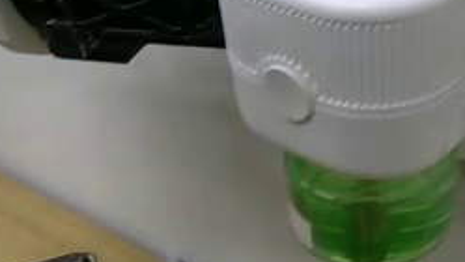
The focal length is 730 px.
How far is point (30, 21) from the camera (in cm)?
22.0
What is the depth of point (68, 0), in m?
0.208
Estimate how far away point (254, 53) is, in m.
0.151
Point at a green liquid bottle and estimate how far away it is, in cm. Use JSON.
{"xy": [357, 223], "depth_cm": 17.5}
